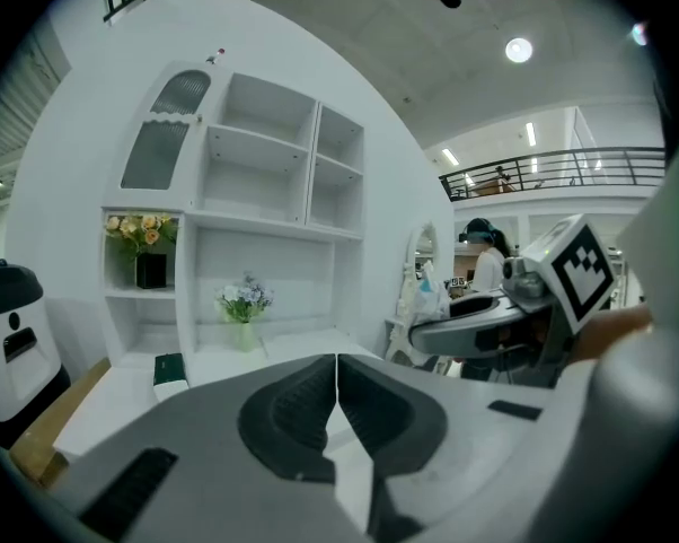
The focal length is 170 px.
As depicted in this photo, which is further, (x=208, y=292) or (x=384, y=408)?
(x=208, y=292)

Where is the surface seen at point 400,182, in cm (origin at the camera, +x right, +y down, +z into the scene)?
(52.1, -74.7, 128.9)

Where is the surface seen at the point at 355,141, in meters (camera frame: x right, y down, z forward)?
(0.096, -0.720, 0.803)

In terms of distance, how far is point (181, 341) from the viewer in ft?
1.28

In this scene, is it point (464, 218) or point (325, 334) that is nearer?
point (325, 334)

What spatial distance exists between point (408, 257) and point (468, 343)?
1.35 m

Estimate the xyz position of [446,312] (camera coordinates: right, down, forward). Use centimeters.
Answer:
(10.0, 3.8, 14.4)

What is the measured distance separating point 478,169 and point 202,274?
5735mm

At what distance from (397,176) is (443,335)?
146.0 centimetres

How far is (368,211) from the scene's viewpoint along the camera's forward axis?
108.7 cm

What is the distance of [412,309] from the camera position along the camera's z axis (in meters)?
0.15

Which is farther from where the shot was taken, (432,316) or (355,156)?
(355,156)

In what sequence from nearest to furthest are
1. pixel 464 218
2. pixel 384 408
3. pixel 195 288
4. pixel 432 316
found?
pixel 384 408 < pixel 432 316 < pixel 195 288 < pixel 464 218

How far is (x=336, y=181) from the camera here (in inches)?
32.46

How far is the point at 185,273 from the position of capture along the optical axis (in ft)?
1.45

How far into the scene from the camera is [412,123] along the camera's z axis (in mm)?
3872

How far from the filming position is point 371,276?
1.16 metres

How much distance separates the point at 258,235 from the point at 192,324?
47.6cm

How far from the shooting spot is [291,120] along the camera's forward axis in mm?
694

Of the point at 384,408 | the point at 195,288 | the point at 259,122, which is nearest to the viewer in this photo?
the point at 384,408

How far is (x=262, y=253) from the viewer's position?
75.2 centimetres

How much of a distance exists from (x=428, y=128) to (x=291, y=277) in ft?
18.75

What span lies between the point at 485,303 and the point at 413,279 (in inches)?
51.45
